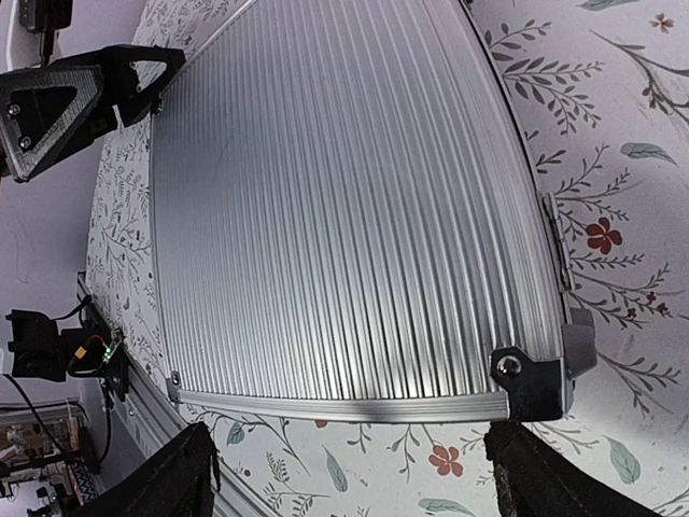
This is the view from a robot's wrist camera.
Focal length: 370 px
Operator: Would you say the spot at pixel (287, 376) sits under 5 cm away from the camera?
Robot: no
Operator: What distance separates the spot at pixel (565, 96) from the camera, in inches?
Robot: Looks like 5 in.
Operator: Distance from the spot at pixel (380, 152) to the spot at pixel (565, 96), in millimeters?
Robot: Best guess: 87 mm.
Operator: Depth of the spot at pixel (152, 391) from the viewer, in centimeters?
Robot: Roughly 35 cm from the viewpoint.
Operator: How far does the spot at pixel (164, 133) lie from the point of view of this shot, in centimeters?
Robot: Roughly 20 cm from the viewpoint.
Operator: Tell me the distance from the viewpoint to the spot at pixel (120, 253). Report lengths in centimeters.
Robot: It's about 41 cm away.
